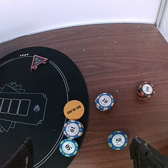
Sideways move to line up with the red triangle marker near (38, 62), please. Left by 13.5 centimeters.
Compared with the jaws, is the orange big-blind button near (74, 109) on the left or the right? Left.
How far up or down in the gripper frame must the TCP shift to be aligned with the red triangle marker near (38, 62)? Up by 0.5 centimeters.
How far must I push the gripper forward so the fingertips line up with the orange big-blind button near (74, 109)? 15.9 centimeters.
